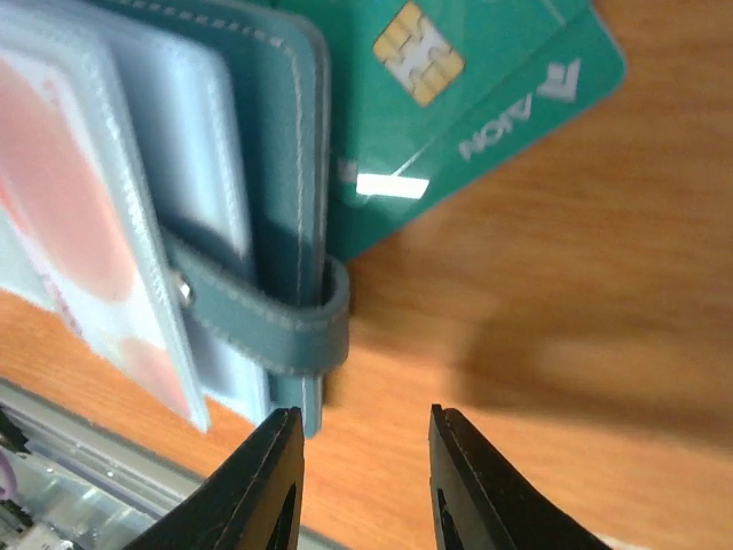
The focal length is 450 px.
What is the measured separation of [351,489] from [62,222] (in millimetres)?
119

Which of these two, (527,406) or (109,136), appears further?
(527,406)

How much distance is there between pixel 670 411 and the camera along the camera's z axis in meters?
0.076

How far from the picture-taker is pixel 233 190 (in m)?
0.070

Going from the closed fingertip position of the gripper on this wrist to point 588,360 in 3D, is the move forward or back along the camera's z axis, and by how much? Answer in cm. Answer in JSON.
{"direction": "back", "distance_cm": 1.8}

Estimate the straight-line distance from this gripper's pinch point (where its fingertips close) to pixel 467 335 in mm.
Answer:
30

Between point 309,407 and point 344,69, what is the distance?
0.076 meters

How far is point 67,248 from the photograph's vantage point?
0.099 m

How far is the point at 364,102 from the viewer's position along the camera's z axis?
2.62 inches

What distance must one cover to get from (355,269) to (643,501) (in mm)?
76

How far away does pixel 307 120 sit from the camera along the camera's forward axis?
0.063 m

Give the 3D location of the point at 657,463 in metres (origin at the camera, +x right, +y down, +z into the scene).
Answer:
(0.056, 0.036, 0.084)

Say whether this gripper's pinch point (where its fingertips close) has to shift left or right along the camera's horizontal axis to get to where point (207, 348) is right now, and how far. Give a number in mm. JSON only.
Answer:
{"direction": "left", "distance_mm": 36}

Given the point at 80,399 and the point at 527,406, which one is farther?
the point at 80,399

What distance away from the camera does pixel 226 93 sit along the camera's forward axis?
6.1 cm

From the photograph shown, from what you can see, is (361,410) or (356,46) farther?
(361,410)

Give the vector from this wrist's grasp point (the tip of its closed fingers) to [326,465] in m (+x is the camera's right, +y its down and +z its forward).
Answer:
(-0.013, 0.031, 0.054)

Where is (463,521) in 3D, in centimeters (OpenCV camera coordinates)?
(1.6, 4.0, 7.1)

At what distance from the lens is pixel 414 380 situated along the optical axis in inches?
4.01

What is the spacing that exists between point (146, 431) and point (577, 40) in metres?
0.238

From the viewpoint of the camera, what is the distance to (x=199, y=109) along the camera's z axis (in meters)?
0.062

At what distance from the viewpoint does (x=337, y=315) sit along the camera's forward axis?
0.080m

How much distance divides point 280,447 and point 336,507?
10.8cm

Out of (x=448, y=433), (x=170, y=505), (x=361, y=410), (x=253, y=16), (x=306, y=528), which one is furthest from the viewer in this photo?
(x=170, y=505)

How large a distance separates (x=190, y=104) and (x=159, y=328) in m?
0.051

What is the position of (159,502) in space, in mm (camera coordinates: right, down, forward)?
(-133, 151, 292)

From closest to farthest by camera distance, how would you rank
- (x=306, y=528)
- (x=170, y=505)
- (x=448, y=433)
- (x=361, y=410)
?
(x=448, y=433), (x=361, y=410), (x=306, y=528), (x=170, y=505)
